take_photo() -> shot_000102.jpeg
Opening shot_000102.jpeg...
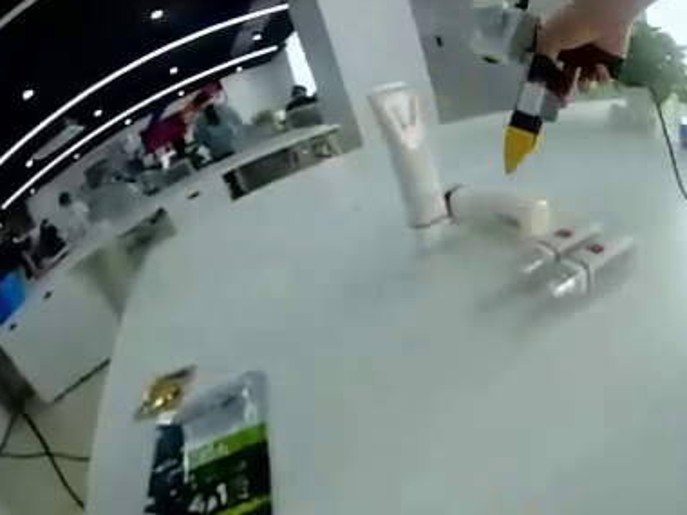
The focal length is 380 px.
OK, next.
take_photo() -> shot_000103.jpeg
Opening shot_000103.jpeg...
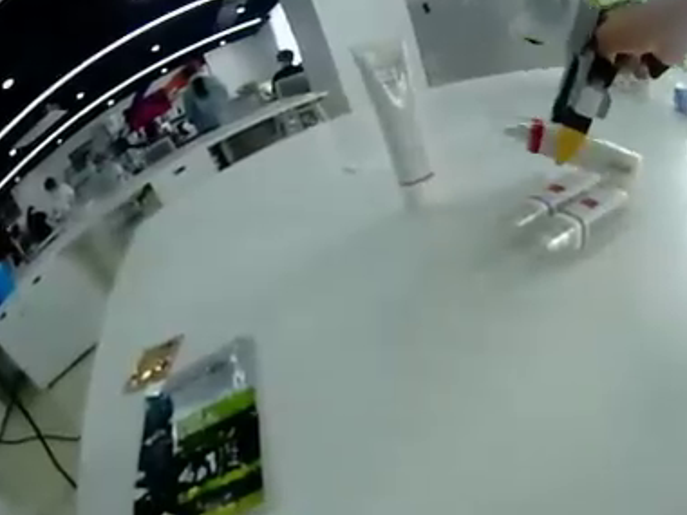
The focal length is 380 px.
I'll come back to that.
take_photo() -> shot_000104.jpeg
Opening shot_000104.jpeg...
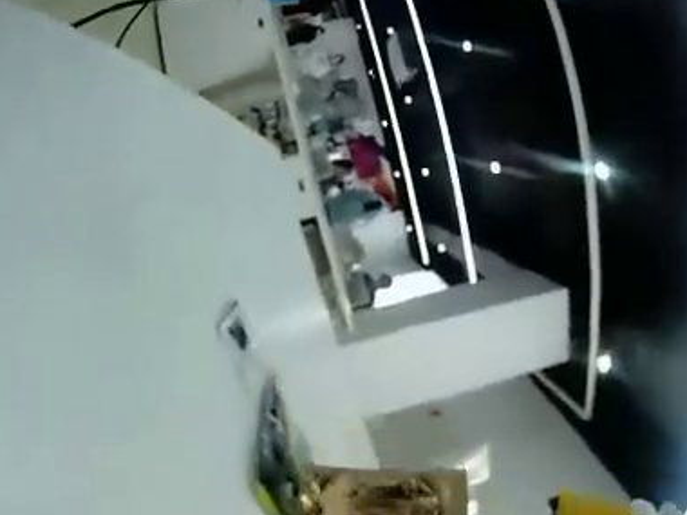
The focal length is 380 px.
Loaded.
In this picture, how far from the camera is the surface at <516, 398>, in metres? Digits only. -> 3.388
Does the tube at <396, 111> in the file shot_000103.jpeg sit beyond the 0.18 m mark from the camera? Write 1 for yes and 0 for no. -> 1
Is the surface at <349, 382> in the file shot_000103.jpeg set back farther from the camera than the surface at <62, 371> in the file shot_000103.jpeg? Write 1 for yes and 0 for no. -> 0
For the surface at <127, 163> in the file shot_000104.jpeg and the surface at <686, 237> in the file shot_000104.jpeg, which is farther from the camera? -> surface at <686, 237> in the file shot_000104.jpeg
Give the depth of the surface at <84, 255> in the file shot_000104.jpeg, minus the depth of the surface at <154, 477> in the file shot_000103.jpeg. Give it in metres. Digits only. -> -0.075
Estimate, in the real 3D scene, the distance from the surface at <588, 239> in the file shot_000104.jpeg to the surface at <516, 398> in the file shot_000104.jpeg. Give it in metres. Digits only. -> 1.838
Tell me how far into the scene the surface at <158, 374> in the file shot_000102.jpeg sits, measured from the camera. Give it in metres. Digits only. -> 0.382
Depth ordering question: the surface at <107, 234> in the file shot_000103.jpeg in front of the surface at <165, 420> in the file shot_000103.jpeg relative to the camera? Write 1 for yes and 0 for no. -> 0
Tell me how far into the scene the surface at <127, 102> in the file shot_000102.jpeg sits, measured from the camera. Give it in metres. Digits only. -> 4.467
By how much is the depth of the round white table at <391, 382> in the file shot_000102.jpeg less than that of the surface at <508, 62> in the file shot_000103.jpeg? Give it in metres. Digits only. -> 2.218
